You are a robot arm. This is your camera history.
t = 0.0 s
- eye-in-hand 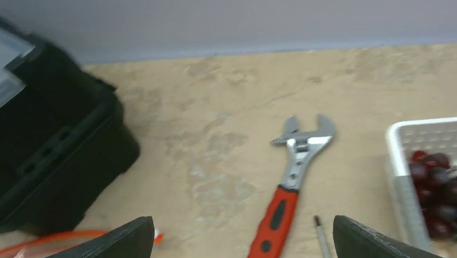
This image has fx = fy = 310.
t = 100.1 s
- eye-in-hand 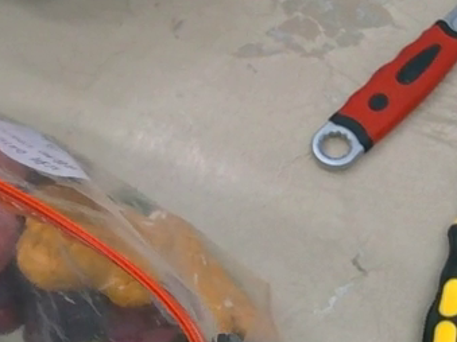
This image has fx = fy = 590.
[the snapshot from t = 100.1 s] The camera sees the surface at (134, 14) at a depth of 46.6 centimeters.
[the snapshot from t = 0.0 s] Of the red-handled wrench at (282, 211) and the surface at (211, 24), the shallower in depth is the red-handled wrench at (282, 211).
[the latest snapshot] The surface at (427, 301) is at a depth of 34.8 centimeters.
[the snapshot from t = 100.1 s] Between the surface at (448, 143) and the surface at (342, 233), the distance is 9.4 centimeters.
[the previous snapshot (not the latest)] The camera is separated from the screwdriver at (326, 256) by 33.0 centimeters.
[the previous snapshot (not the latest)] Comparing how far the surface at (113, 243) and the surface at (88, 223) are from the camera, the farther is the surface at (88, 223).
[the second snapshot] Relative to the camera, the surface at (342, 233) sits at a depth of 37.1 centimeters.
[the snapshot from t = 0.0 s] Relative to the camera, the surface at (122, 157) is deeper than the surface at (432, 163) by 14.6 centimeters.
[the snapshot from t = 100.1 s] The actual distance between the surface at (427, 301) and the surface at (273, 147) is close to 14.0 centimeters.
